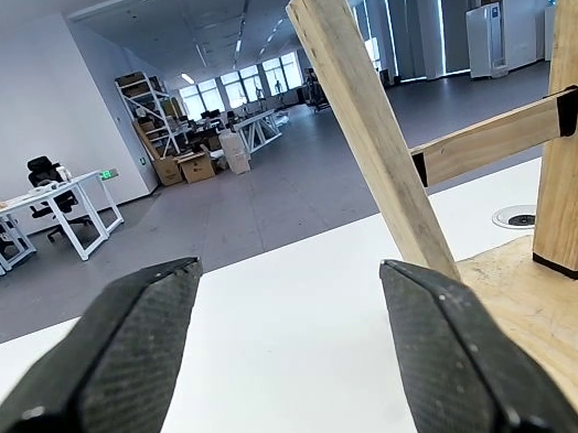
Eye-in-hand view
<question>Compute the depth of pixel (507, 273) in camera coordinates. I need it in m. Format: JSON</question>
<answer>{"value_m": 0.264}</answer>
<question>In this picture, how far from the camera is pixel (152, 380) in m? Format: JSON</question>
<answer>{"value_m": 0.068}</answer>
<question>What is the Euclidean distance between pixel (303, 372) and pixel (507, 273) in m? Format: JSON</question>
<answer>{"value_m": 0.184}</answer>
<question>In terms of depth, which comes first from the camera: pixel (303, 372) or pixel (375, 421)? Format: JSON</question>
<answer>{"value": "pixel (375, 421)"}</answer>
